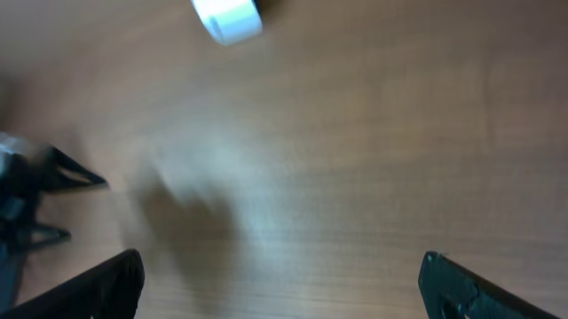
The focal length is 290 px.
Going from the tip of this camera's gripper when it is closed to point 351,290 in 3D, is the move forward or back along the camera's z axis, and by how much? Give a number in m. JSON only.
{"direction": "forward", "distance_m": 0.192}

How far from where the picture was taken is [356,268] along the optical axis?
0.954 ft

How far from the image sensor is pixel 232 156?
403mm

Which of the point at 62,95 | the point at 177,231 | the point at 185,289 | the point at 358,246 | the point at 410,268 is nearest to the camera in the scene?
the point at 410,268

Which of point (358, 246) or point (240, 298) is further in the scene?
point (240, 298)

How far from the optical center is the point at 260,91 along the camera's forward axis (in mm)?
416

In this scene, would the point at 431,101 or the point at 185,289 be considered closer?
the point at 431,101

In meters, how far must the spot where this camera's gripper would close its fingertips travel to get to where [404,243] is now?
0.225

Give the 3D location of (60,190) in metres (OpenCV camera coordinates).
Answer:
(-0.247, 0.036, 0.319)

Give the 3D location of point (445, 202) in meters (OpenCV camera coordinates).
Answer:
(0.157, 0.042, 0.275)

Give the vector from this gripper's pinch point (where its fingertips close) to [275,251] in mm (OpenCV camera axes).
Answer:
(-6, 72, 239)

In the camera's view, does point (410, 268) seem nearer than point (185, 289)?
Yes

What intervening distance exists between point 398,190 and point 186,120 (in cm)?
33.4

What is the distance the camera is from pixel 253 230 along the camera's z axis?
0.355 metres

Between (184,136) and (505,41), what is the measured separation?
0.427 meters

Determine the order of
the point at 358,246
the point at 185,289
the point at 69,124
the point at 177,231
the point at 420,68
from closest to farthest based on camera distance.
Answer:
the point at 358,246 < the point at 420,68 < the point at 185,289 < the point at 177,231 < the point at 69,124

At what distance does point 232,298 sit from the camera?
340 mm

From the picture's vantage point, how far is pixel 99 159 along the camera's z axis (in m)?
0.539

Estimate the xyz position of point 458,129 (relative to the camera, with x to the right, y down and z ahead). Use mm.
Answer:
(179, -29, 288)

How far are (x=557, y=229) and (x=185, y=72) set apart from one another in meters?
0.524

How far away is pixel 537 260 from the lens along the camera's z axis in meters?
0.234

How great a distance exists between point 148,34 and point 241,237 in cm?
48.6

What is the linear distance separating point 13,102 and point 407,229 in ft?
3.400

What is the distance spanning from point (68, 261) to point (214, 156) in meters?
0.331

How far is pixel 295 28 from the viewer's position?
1.387 ft

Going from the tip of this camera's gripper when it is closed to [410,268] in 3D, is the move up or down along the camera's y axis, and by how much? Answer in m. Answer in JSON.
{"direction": "down", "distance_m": 0.069}

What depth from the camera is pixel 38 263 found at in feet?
1.718
